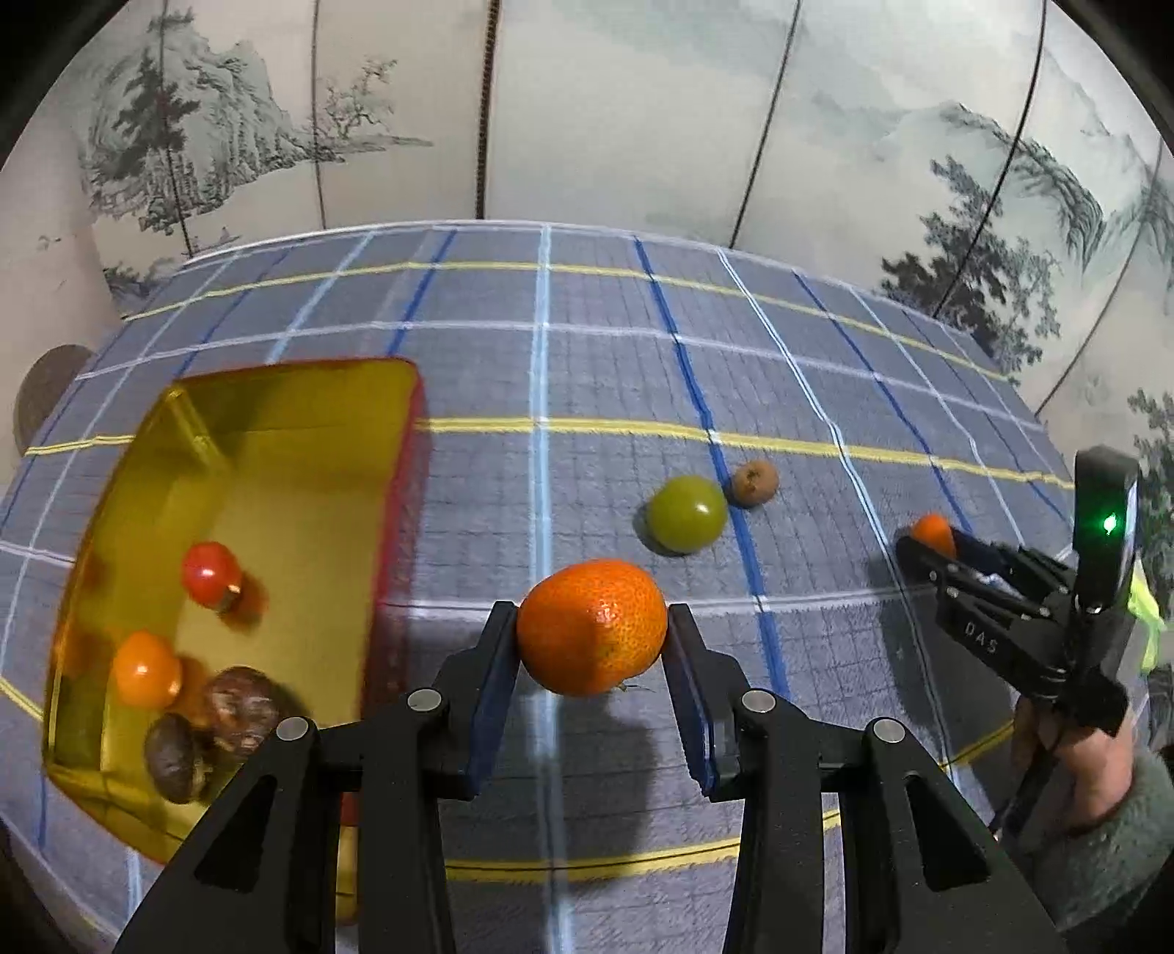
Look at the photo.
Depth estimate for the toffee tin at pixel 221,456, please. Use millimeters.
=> It's roughly 209 millimeters from the lens.
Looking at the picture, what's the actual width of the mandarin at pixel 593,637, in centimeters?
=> About 3.7 centimeters across.
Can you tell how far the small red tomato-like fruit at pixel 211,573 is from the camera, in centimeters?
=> About 14.5 centimeters from the camera.
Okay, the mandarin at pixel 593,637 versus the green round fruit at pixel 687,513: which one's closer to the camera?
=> The nearer one is the mandarin.
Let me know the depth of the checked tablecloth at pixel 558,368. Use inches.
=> 11.4 inches, roughly.
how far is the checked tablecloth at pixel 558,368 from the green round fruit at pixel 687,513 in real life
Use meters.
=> Somewhere around 0.147 meters.
